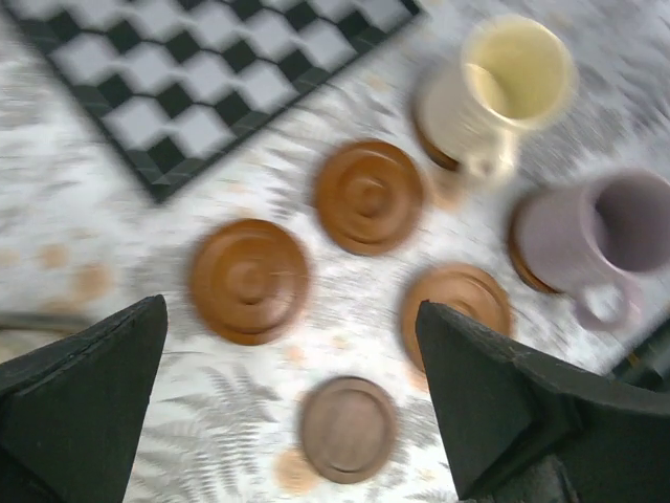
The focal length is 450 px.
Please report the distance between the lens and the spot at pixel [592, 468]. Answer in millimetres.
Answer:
66 millimetres
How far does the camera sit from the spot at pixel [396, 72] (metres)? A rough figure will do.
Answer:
0.45 metres
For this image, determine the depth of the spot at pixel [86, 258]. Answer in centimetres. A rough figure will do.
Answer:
37 centimetres
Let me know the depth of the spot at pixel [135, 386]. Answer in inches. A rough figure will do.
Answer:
5 inches
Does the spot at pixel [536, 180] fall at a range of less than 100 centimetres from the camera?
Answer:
yep
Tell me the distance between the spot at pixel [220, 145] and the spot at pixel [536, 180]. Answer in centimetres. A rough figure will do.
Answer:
31 centimetres
